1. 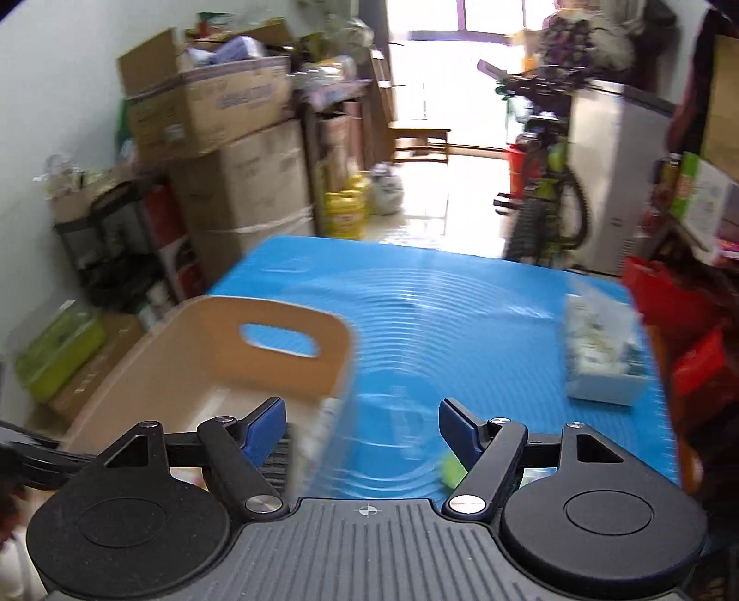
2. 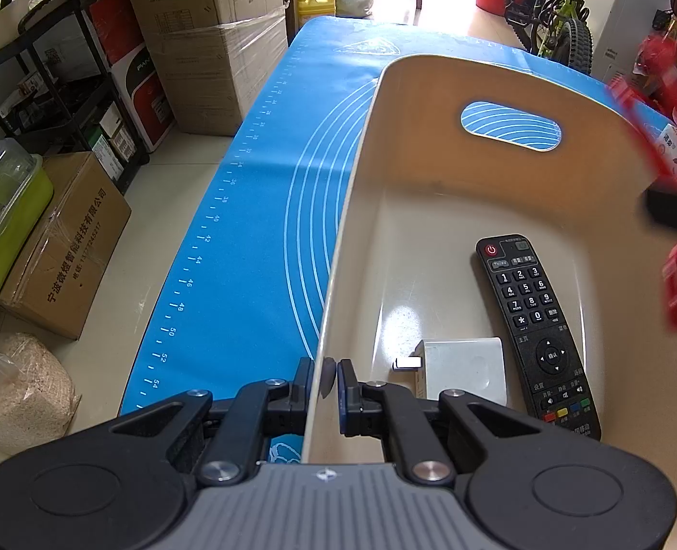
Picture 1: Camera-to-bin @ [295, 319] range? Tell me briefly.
About 31 cm from the camera.
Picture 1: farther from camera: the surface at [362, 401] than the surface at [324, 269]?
no
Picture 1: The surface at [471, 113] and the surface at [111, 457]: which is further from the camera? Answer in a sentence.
That's the surface at [471, 113].
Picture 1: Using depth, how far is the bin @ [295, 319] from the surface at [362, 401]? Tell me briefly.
Estimated: 12 cm.
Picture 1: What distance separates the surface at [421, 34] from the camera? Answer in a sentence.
It's roughly 207 cm from the lens.
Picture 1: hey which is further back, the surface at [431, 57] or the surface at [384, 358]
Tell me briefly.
Looks like the surface at [431, 57].
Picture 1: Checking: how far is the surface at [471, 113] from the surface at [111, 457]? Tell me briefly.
About 321 cm apart.
